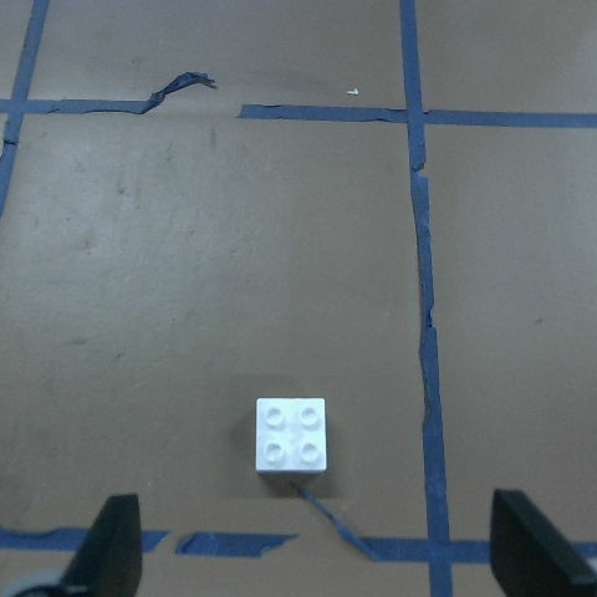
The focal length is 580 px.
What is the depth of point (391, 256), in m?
0.314
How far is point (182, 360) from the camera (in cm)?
29.6
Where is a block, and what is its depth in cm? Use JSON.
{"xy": [290, 423], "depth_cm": 26.4}
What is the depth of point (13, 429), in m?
0.284
